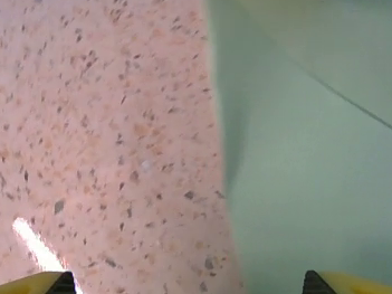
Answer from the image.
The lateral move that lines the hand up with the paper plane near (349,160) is 0.052 metres right.
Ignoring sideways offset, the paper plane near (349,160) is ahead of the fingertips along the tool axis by 0.054 metres.
